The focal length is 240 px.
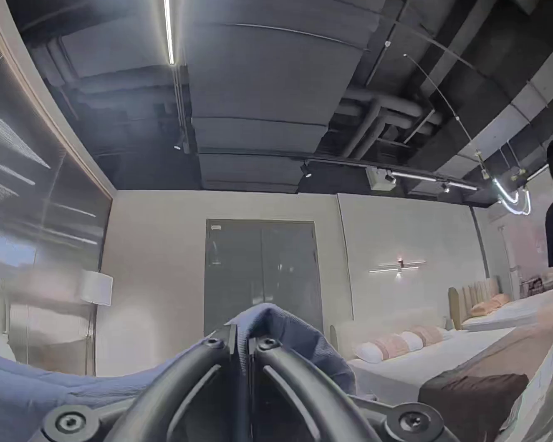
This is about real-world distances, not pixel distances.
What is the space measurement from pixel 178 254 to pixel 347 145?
2.890 m

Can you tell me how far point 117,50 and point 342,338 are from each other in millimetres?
3776

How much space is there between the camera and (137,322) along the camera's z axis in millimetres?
2263

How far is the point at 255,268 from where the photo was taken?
2.851m

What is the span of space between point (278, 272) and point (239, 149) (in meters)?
1.533

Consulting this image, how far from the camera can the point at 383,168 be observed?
2827 mm

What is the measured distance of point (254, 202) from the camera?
319.8cm

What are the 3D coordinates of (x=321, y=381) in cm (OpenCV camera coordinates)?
(1.6, 5.1, 6.5)

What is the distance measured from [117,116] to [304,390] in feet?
12.672

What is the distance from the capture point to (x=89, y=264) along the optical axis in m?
2.138

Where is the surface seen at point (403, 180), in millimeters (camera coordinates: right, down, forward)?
(2372, -751, 4012)

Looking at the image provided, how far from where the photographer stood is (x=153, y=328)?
2.287 meters

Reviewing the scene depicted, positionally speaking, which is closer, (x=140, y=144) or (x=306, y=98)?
(x=306, y=98)

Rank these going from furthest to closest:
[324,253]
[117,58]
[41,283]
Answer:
[324,253] → [117,58] → [41,283]

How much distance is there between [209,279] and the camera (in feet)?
8.782

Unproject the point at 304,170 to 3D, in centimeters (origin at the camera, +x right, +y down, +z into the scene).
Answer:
(30.6, -54.3, 251.2)

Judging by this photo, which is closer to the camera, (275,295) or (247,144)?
(247,144)

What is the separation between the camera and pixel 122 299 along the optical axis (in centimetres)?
231.5

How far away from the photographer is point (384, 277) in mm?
3144

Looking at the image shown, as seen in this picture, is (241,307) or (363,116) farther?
(363,116)

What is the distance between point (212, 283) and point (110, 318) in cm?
134.5

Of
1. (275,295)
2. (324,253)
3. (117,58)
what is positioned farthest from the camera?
(324,253)

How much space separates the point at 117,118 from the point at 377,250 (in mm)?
4318
